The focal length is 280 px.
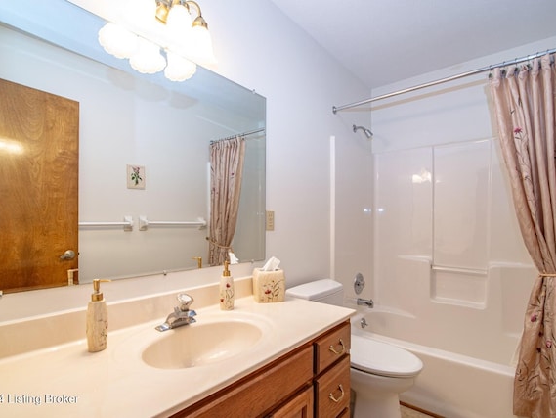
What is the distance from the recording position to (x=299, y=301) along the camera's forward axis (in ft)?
4.22

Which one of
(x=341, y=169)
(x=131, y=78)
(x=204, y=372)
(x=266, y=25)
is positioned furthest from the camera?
(x=341, y=169)

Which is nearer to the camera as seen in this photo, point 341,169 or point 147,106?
point 147,106

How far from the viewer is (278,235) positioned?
1572 millimetres

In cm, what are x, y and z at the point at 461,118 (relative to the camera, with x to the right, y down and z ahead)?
(144, -70, 218)

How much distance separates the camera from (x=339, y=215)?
209 centimetres

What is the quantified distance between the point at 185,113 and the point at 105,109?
31cm

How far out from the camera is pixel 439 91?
2269 mm

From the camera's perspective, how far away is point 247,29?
1.40 meters

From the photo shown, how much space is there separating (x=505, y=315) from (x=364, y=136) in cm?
172

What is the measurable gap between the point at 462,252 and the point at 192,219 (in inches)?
82.0

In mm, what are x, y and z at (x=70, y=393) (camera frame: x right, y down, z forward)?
(-427, 379, 583)

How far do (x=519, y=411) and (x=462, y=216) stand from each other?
125cm

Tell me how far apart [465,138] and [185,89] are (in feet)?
6.89

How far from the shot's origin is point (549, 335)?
1.46 meters

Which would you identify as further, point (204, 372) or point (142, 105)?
point (142, 105)

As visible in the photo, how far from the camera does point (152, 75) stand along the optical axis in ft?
3.51

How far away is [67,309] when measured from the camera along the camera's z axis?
32.9 inches

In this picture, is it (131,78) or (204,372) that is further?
(131,78)

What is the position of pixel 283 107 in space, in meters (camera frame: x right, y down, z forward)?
(0.03, -0.59, 1.62)

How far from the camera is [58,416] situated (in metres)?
0.51

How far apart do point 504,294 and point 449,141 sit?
1201 millimetres

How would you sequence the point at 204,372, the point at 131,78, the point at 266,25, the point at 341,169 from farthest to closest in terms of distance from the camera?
the point at 341,169
the point at 266,25
the point at 131,78
the point at 204,372
